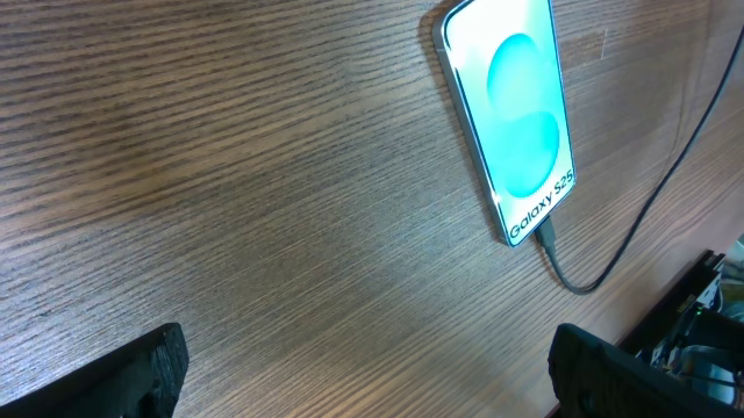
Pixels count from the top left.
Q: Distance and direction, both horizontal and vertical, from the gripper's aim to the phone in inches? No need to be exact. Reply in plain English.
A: 2 in right and 3 in up to line up with the phone.
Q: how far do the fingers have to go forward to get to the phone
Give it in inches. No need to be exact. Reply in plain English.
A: About 5 in along the axis.
